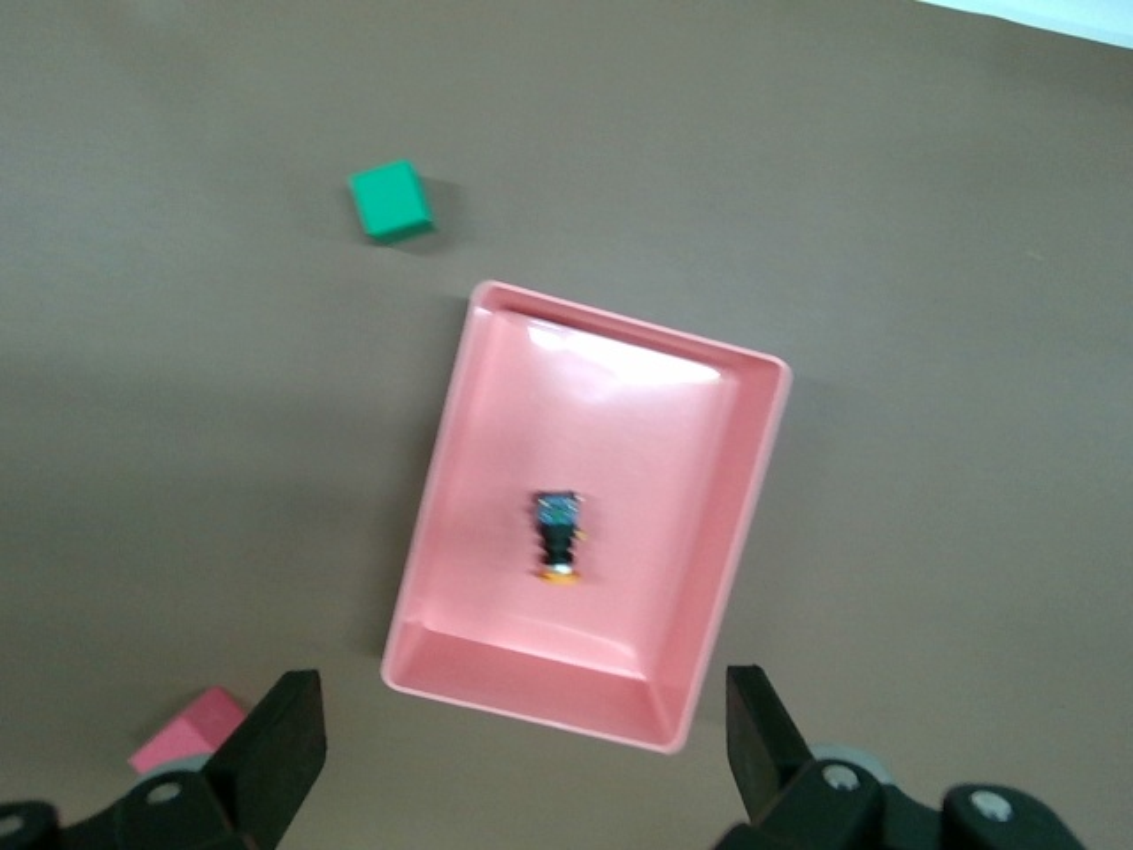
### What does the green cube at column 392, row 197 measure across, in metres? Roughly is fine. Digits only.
0.06

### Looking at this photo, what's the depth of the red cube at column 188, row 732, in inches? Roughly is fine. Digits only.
22

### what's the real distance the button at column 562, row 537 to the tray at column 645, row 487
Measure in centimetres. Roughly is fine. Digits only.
9

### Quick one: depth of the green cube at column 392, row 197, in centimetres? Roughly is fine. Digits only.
54

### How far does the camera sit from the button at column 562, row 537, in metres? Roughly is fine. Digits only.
0.58

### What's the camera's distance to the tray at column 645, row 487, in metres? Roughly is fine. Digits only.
0.62

